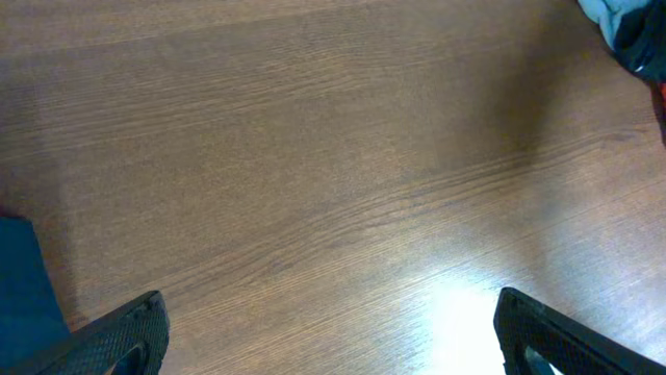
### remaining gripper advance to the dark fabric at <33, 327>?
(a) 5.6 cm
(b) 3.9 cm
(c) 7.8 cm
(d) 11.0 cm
(d) 11.0 cm

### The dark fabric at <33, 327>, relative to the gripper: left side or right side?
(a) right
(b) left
(b) left

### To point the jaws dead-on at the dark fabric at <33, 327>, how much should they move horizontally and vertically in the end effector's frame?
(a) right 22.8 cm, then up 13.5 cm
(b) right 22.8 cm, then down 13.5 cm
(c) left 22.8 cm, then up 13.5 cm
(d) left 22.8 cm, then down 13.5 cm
(d) left 22.8 cm, then down 13.5 cm

